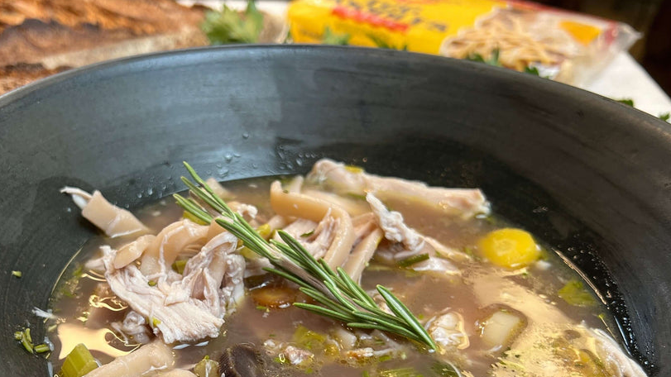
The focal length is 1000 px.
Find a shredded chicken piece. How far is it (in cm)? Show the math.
Position in the image: (397, 189)
Endpoints: (308, 174), (489, 207)
Size in the image = sqrt((489 - 308)^2 + (207 - 174)^2) = 184 px
True size ≈ 7.5 cm
Depth = focal length * true size / size in the image = 1000 * 7.5 / 184 = 40.8 cm
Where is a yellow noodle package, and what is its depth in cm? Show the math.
Position in the image: (460, 25)
Endpoints: (290, 4), (630, 45)
Size in the image = sqrt((630 - 290)^2 + (45 - 4)^2) = 342 px
True size ≈ 19.4 cm
Depth = focal length * true size / size in the image = 1000 * 19.4 / 342 = 56.7 cm
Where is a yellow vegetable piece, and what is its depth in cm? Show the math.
Position in the image: (509, 248)
Endpoints: (476, 244), (540, 251)
Size in the image = sqrt((540 - 476)^2 + (251 - 244)^2) = 64 px
True size ≈ 2.4 cm
Depth = focal length * true size / size in the image = 1000 * 2.4 / 64 = 37.5 cm
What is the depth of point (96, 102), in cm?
38.2
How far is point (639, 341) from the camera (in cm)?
33.3
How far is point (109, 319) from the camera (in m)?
0.346
